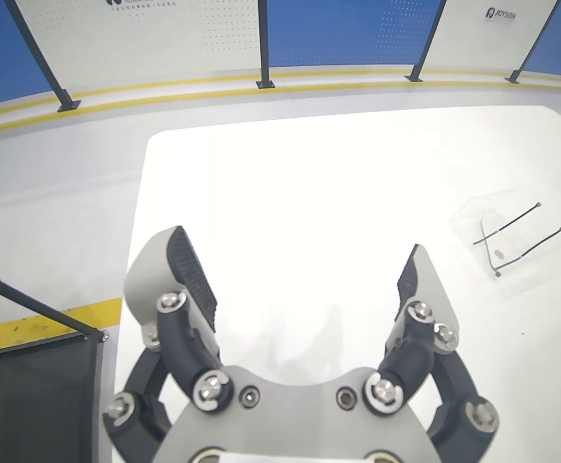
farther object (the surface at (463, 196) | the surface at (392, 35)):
surface at (392, 35)
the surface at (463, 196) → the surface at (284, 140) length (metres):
0.29
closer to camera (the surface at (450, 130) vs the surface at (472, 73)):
surface at (450, 130)
